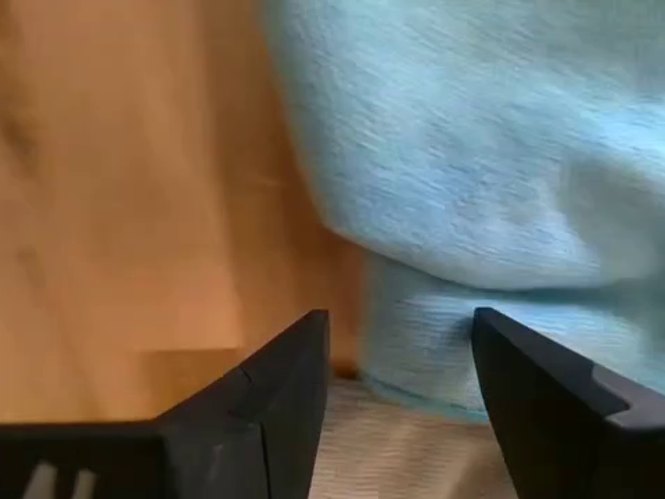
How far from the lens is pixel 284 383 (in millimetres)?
69

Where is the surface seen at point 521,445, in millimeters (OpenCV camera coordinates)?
(34, 36, 79)

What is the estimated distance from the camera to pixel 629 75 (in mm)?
100

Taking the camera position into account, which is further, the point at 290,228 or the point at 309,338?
the point at 290,228

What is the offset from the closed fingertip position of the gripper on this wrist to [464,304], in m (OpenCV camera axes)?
(0.016, -0.005, 0.004)

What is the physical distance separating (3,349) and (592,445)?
0.534ft

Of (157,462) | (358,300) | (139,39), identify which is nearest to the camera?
(157,462)

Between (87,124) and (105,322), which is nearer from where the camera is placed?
(87,124)

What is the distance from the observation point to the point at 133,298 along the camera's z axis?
138mm

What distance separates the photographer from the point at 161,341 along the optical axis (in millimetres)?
142

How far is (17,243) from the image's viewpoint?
0.133m

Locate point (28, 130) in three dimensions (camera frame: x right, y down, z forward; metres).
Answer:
(-0.079, -0.031, 0.122)

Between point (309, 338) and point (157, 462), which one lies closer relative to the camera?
point (157, 462)

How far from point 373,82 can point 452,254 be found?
4.3 centimetres

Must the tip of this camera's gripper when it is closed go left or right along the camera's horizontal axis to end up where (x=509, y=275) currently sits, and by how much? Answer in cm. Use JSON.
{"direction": "right", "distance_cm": 2.6}

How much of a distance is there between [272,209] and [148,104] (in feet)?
0.135

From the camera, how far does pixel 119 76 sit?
11.6cm

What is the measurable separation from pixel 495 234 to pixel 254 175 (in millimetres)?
65

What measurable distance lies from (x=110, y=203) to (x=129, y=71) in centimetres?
3.6

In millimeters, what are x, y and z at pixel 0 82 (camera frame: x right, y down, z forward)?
(-83, -42, 118)

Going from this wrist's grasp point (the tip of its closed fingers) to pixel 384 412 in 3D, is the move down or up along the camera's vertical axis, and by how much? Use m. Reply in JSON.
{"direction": "down", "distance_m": 0.033}

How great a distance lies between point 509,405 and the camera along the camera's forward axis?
0.272 feet

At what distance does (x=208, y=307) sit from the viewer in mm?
138

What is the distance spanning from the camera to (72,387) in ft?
0.489

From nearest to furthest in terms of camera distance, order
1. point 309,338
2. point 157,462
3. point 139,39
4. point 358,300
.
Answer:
point 157,462, point 309,338, point 139,39, point 358,300

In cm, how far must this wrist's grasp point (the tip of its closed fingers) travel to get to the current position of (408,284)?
1.2
